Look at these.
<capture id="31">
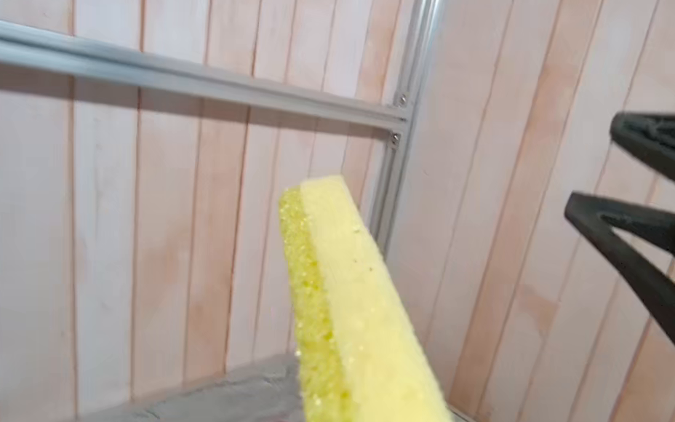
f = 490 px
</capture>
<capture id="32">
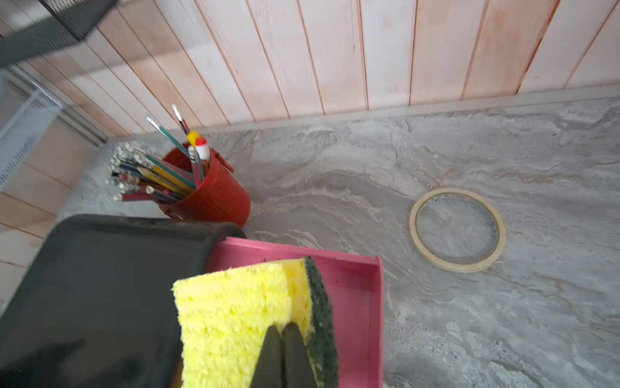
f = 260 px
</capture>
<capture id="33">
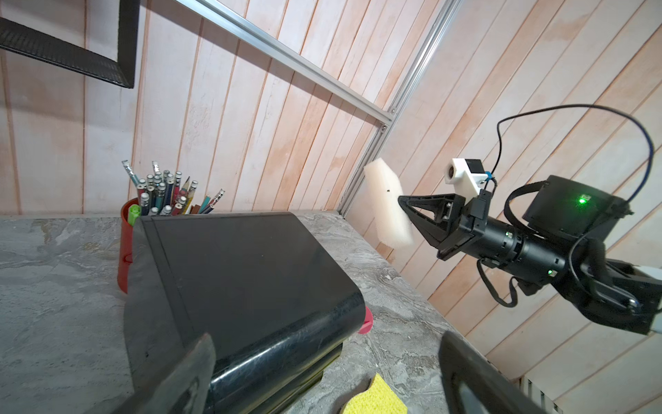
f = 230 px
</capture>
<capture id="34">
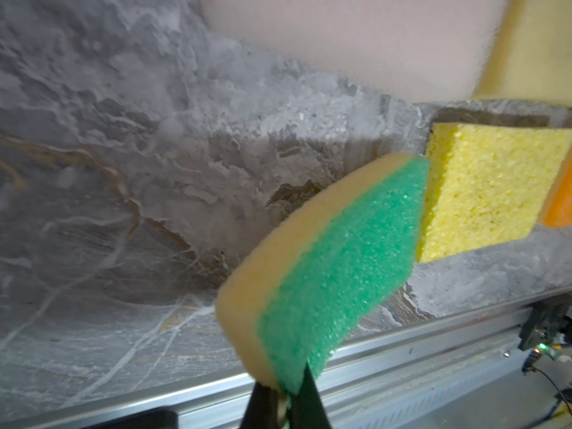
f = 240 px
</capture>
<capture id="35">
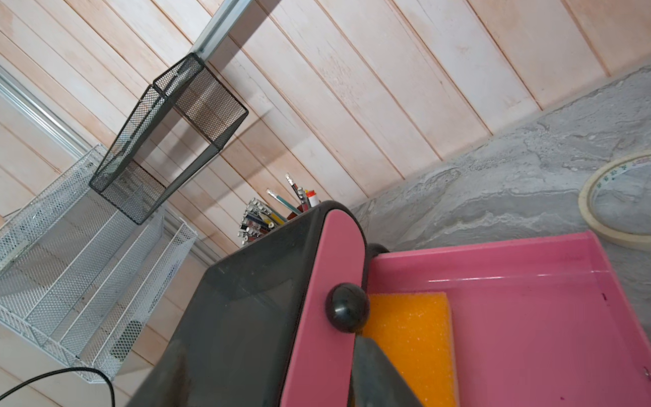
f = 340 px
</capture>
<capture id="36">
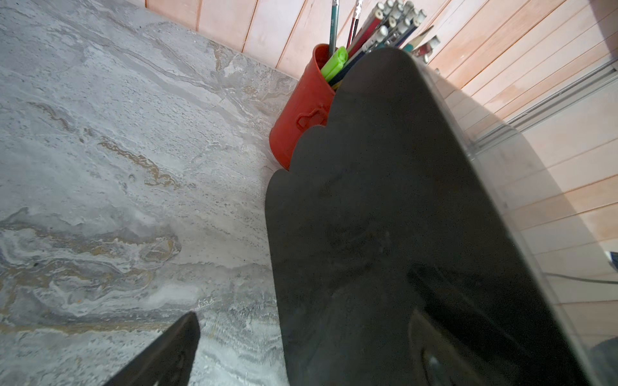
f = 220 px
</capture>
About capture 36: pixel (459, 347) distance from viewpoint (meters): 0.070
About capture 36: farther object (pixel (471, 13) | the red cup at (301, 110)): pixel (471, 13)
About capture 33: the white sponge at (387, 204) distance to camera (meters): 0.303
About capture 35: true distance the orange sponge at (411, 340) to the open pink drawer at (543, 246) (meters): 0.120
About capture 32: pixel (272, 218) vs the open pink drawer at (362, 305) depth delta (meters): 0.197
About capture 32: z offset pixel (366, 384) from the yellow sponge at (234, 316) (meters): 0.074
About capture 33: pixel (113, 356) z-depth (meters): 0.275
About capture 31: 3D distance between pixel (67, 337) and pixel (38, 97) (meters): 0.238
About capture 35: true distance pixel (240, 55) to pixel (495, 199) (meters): 0.435
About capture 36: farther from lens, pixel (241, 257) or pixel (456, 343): pixel (241, 257)
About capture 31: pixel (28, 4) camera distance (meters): 0.482
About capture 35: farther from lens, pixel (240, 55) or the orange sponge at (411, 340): pixel (240, 55)
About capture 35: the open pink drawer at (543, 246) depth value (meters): 0.289
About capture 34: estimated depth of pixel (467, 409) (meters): 0.322
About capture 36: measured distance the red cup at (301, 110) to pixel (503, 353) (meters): 0.220
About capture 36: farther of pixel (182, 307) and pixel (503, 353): pixel (182, 307)
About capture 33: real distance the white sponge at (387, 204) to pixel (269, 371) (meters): 0.215
